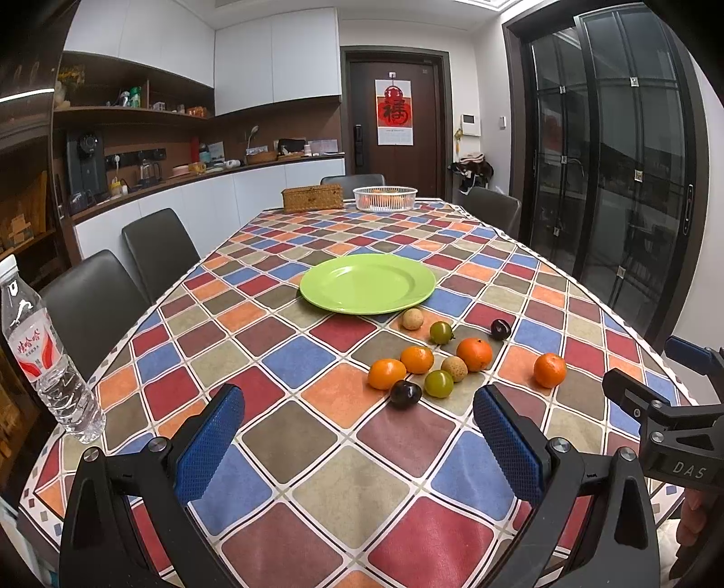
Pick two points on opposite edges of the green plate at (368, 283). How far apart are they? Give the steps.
True span ≈ 21.6 cm
Edge pixels: (299, 284), (436, 284)
Span in the image = 436 − 299 = 137 px
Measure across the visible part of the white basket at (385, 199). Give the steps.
True span ≈ 23.4 cm
Edge pixels: (354, 199), (415, 199)
Span in the image = 415 − 354 = 61 px
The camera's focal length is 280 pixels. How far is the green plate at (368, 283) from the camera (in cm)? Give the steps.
Depth = focal length × true span ÷ span in the image = 280 × 21.6 ÷ 137 = 44.1 cm
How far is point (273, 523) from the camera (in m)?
0.15
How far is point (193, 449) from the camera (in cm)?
6.5
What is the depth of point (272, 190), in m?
1.97
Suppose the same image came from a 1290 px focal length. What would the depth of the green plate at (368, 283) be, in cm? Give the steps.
Depth = focal length × true span ÷ span in the image = 1290 × 21.6 ÷ 137 = 203.4 cm
